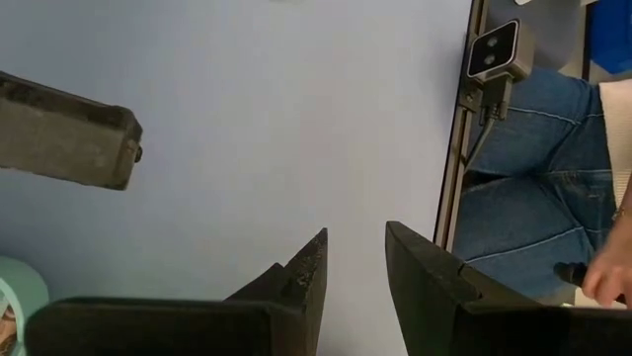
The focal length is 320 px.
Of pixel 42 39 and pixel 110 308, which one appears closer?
pixel 110 308

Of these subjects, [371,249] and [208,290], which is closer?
[208,290]

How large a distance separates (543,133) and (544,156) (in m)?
0.038

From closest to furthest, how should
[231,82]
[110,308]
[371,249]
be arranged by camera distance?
[110,308] → [231,82] → [371,249]

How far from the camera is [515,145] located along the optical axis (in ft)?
1.601

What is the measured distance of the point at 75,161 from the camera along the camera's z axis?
7.1 centimetres

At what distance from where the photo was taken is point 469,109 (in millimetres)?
298

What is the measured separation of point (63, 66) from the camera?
0.178 metres

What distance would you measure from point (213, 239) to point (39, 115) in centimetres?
14.1

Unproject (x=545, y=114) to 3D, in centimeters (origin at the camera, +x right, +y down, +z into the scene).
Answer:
(36.9, -10.9, 51.5)

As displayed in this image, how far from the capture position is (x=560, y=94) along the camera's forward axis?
1.772 ft

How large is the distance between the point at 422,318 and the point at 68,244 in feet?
0.608

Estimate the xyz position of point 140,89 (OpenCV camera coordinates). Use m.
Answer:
(-0.108, -0.056, 0.192)

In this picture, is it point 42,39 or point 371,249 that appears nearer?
point 42,39

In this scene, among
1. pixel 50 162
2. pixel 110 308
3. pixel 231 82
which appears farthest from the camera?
pixel 231 82

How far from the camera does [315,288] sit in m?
0.065

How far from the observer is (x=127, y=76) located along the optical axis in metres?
0.190

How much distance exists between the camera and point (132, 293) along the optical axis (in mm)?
179

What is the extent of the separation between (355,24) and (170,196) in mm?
196

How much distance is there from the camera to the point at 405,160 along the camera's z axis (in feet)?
0.878

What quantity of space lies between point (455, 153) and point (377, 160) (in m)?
0.086

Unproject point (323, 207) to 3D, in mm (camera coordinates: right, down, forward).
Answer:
(3, 19, 232)
